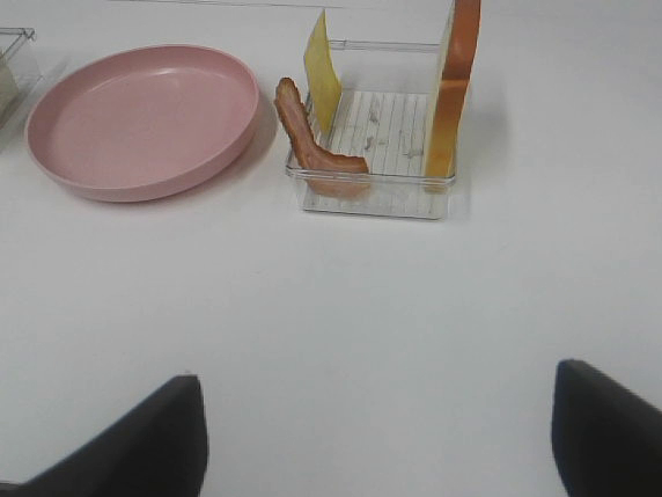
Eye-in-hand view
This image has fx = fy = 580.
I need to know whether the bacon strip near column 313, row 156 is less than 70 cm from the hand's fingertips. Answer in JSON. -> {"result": true}
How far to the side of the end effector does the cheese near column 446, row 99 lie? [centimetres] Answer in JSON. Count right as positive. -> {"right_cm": 6.1}
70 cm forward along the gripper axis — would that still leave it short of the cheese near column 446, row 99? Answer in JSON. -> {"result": false}
